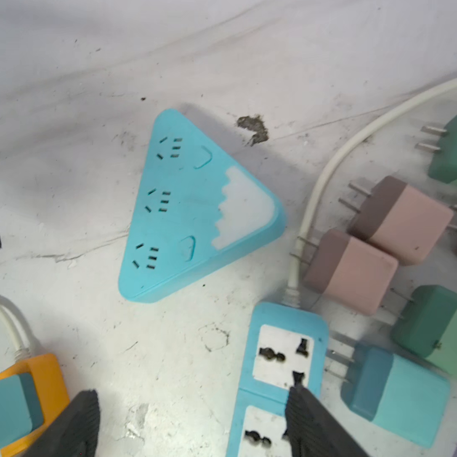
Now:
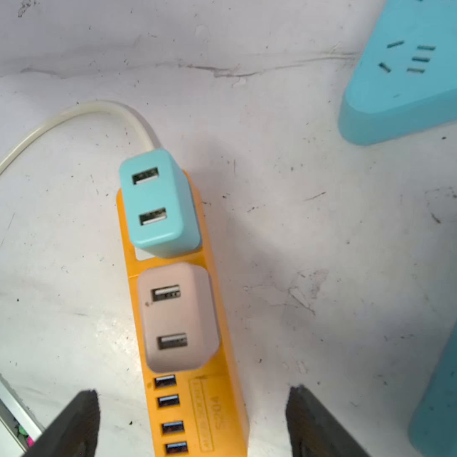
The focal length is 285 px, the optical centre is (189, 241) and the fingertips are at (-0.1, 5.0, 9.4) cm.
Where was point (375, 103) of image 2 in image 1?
[133, 292]
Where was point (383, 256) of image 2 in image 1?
[180, 384]
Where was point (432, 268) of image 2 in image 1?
[211, 388]
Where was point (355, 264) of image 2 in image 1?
[164, 395]
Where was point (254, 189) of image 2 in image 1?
[92, 348]
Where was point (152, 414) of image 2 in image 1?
out of view
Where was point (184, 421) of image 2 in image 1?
out of view
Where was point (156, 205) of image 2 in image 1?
out of view
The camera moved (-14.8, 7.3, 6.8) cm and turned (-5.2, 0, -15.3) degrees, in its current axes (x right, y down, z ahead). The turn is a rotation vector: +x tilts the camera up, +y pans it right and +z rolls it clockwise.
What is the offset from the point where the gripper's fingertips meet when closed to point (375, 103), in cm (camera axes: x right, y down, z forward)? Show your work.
Same point in image 1: (133, 292)
Lens distortion: small
With the camera's turn undone = (133, 292) rotated by (5.2, 0, 15.3) degrees = (126, 250)
Shift in x = 126 - 375 = -249 px
Pixels from centre = 126 - 189 = -63 px
Depth = (focal length × move right - pixels from centre × move ahead) / shift = (285 × (-14.8) - (-63) × 6.8) / (-249) = (-4218 - (-428.4)) / (-249) = -3789.6 / (-249) = 15.2 cm
Right of the camera ≈ 10.0 cm
Down from the camera ≈ -6.9 cm
From the fingertips = (right, down, depth) - fingertips = (10.0, -6.9, 15.2) - (-0.1, 5.0, 9.4) = (10.1, -11.9, 5.8) cm
If I closed now, would that point be between the fingertips? no
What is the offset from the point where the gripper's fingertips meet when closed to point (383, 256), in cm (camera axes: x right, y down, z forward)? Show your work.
Same point in image 1: (180, 384)
Lens distortion: small
With the camera's turn undone = (180, 384) rotated by (5.2, 0, 15.3) degrees = (148, 346)
Shift in x = 148 - 383 = -235 px
Pixels from centre = 148 - 189 = -41 px
Depth = (focal length × move right - pixels from centre × move ahead) / shift = (285 × (-14.8) - (-41) × 6.8) / (-235) = (-4218 - (-278.8)) / (-235) = -3939.2 / (-235) = 16.8 cm
Right of the camera = (x - centre x) × depth / focal length = (383 - 189) × 16.8 / 285 = 11.4 cm
Down from the camera = (y - centre y) × depth / focal length = (256 - 241) × 16.8 / 285 = 0.9 cm
From the fingertips = (right, down, depth) - fingertips = (11.4, 0.9, 16.8) - (-0.1, 5.0, 9.4) = (11.5, -4.1, 7.4) cm
If I closed now, would that point be between the fingertips? no
